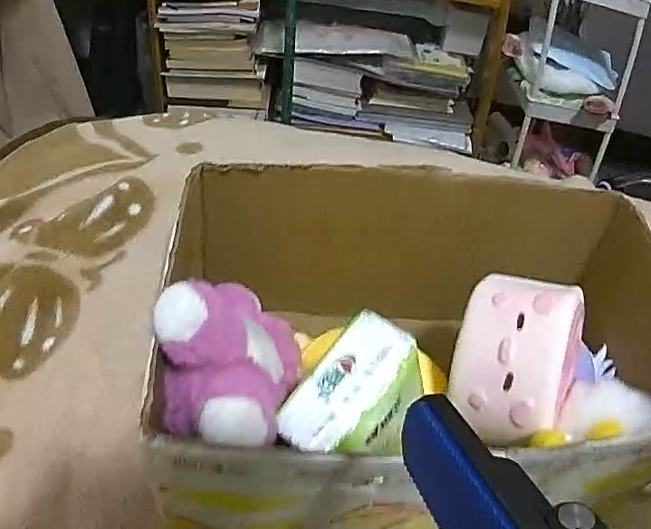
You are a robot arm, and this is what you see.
**How far into the scene is the point at column 502, row 115, counting from the camera?
a) 2237mm
b) 1180mm**
b)

**Say the depth of the point at column 235, row 191.
a) 159mm
b) 450mm
c) 756mm
d) 267mm**
d)

**Check if the point at column 532, row 524 is closer to camera than the point at column 339, row 46.
a) Yes
b) No**
a)

**Of the point at column 216, row 176 and the point at column 228, row 329, which one is farther from the camera?
a) the point at column 216, row 176
b) the point at column 228, row 329**
a)

**Not the pixel distance, the real one: how far is the point at column 532, row 524 from the point at column 339, row 46?
a) 743mm
b) 1063mm
c) 520mm
d) 363mm**
b)

